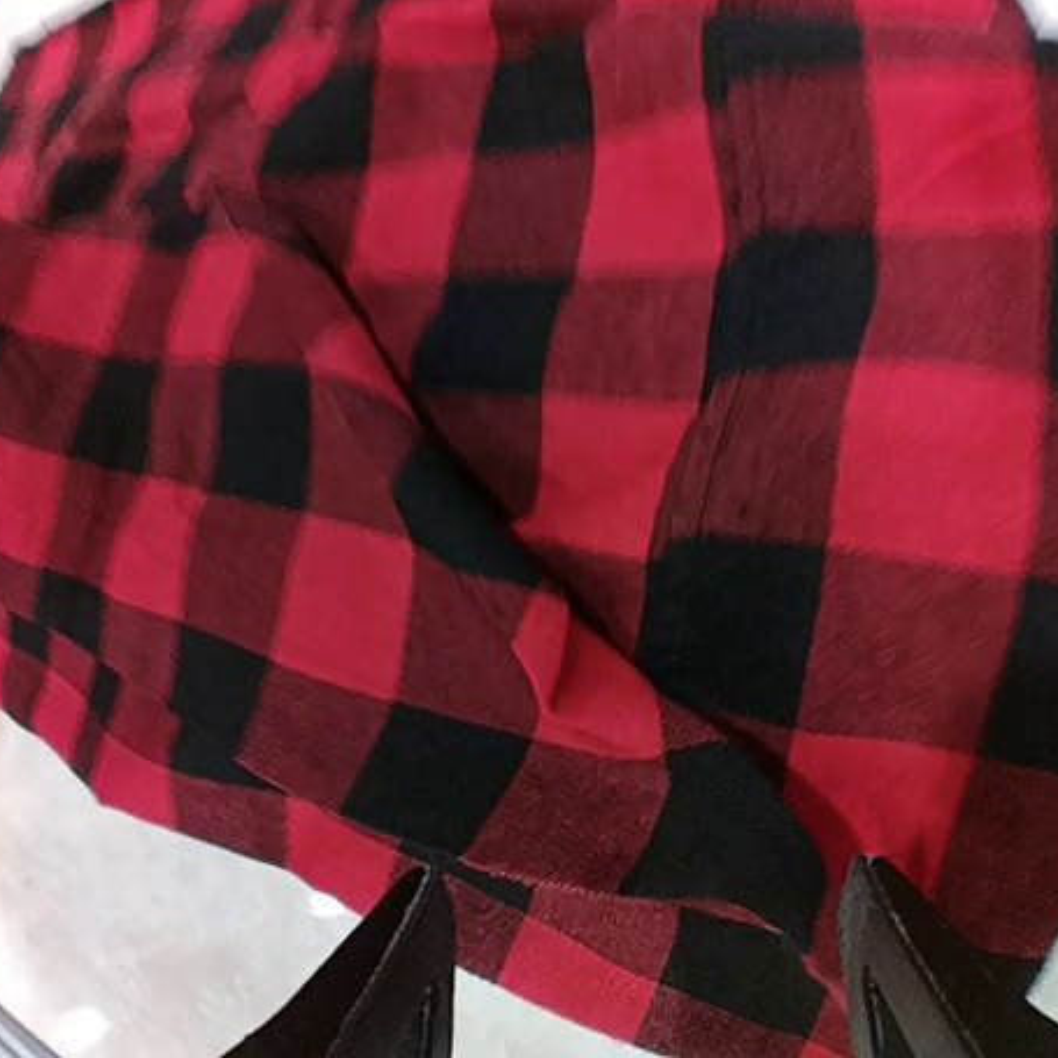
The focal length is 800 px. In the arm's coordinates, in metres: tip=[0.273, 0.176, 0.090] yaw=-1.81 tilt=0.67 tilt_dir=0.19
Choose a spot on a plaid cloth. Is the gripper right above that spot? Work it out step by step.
Plaid cloth: pixel (631, 431)
Going straight down, the gripper lands at: (739, 810)
Gap right in the picture ≈ -0.025 m
Gap up in the picture ≈ 0.082 m
Picture right, in the arm's axes = (cos(yaw), sin(yaw)) = (cos(-1.81), sin(-1.81)) = (-0.237, -0.972)
Picture up, in the arm's axes = (-sin(yaw), cos(yaw)) = (0.972, -0.237)
Move = gap right · picture right + gap up · picture up = -0.025 · (-0.237, -0.972) + 0.082 · (0.972, -0.237) = (0.086, 0.005) m
Goal = tip + move = (0.273, 0.176) + (0.086, 0.005) = (0.359, 0.181) m
Length of the move = √(0.086² + 0.005²) = 0.086 m
Lined up (within 0.02 m)? 0.086 ≥ 0.02, so no
